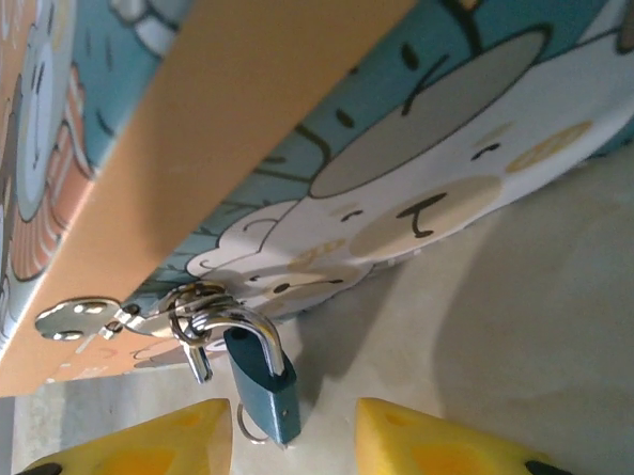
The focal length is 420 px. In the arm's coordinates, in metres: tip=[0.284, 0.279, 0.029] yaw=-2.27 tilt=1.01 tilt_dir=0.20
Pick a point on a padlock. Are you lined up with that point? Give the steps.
Padlock: pixel (266, 391)
Spot straight below the gripper: (356, 405)
Gap right in the image ≈ -0.008 m
Gap up in the image ≈ 0.005 m
Image right, in the arm's axes = (cos(yaw), sin(yaw)) = (cos(-2.27), sin(-2.27)) = (-0.644, -0.765)
Image up, in the arm's axes = (-sin(yaw), cos(yaw)) = (0.765, -0.644)
Move = gap right × image right + gap up × image up = -0.008 × (-0.644, -0.765) + 0.005 × (0.765, -0.644) = (0.009, 0.003) m
Goal = tip + move = (0.284, 0.279) + (0.009, 0.003) = (0.293, 0.282) m
Distance to move = √(0.009² + 0.003²) = 0.009 m
Lined up (within 0.02 m)? 0.009 < 0.02, so yes
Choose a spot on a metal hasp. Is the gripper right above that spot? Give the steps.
Metal hasp: pixel (84, 318)
Spot straight below the gripper: (356, 405)
Gap right in the image ≈ -0.014 m
Gap up in the image ≈ 0.022 m
Image right, in the arm's axes = (cos(yaw), sin(yaw)) = (cos(-2.27), sin(-2.27)) = (-0.644, -0.765)
Image up, in the arm's axes = (-sin(yaw), cos(yaw)) = (0.765, -0.644)
Move = gap right × image right + gap up × image up = -0.014 × (-0.644, -0.765) + 0.022 × (0.765, -0.644) = (0.026, -0.003) m
Goal = tip + move = (0.284, 0.279) + (0.026, -0.003) = (0.310, 0.276) m
Distance to move = √(0.026² + (-0.003)²) = 0.026 m
Lined up (within 0.02 m)? 0.026 ≥ 0.02, so no
